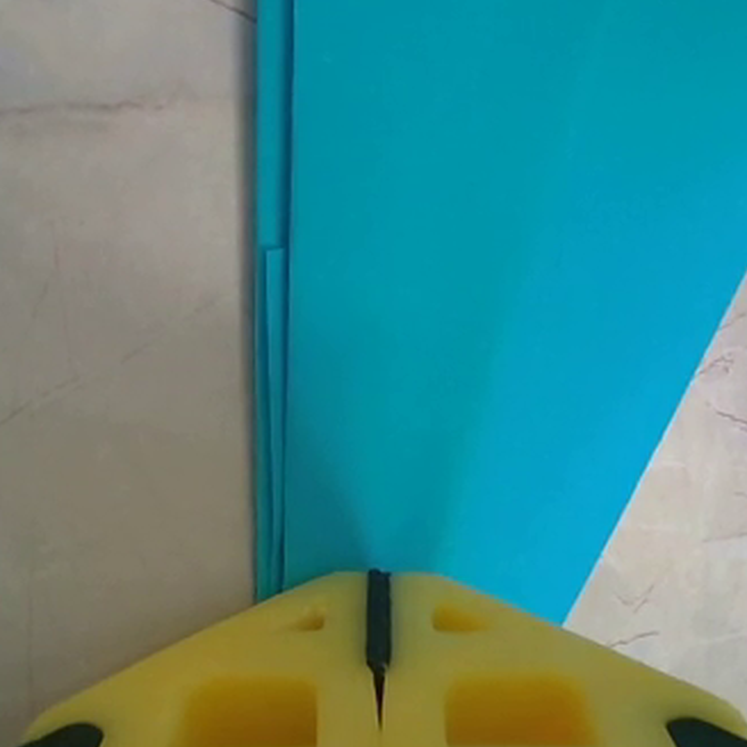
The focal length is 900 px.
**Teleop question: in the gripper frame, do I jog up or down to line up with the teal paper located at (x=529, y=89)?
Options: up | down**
up

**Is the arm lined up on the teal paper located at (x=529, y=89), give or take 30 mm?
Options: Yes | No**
No

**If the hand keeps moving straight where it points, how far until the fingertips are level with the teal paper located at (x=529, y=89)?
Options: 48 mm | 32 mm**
32 mm

